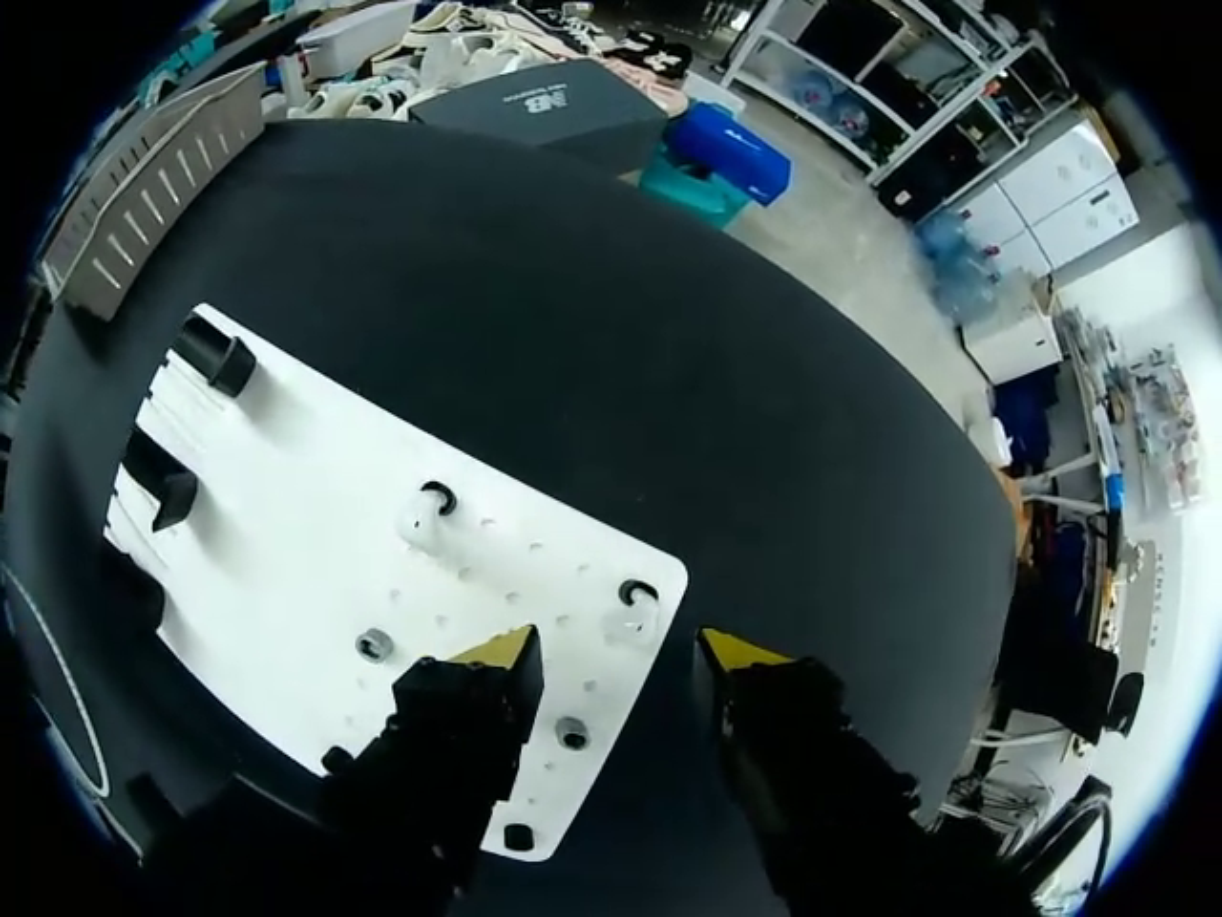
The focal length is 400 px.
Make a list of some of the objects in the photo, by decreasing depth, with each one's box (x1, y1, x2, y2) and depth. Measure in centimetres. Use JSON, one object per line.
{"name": "metal nut", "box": [556, 716, 590, 751], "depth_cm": 12.4}
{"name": "white perforated board", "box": [107, 306, 687, 860], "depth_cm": 12.2}
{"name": "metal nut", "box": [355, 629, 393, 663], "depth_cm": 11.3}

